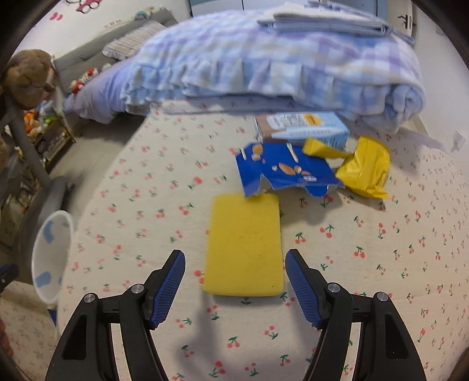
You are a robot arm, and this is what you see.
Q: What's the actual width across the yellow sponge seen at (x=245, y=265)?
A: 57 millimetres
